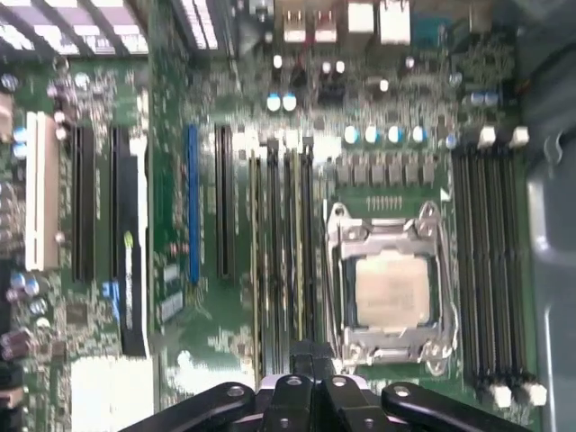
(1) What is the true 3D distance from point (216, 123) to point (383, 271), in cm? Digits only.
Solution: 13.2
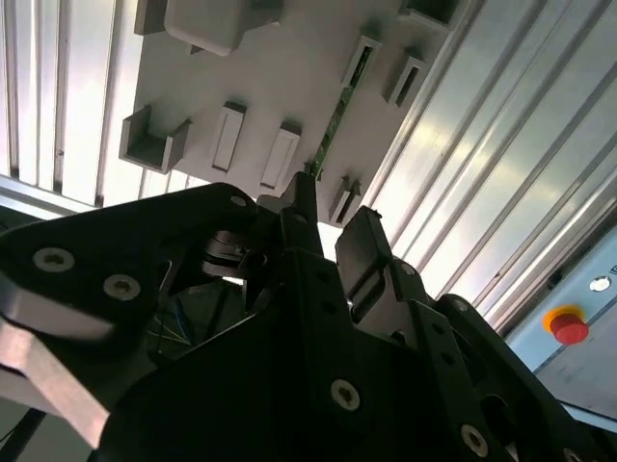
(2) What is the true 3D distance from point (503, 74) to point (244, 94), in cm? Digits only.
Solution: 19.9
